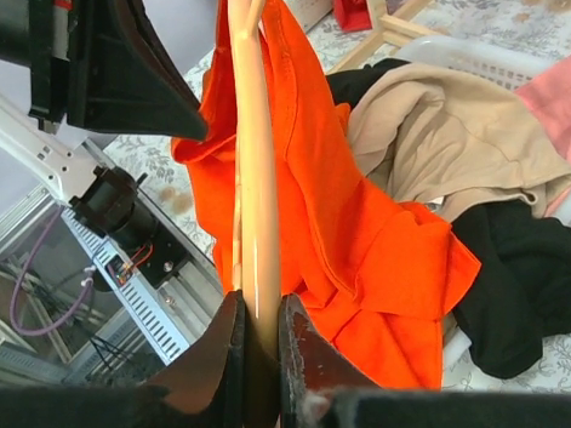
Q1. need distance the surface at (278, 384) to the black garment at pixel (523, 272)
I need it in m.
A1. 0.362 metres

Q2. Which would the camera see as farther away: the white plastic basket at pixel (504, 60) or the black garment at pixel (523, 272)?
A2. the white plastic basket

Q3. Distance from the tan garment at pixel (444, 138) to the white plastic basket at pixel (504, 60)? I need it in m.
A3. 0.139 metres

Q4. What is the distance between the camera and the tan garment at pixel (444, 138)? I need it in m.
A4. 0.470 metres

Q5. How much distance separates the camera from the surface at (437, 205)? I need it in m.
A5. 0.437 metres

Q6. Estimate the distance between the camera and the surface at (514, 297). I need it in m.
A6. 0.372 metres

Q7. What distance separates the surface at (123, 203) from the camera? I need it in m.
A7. 0.608 metres

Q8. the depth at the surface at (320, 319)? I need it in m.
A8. 0.419 metres

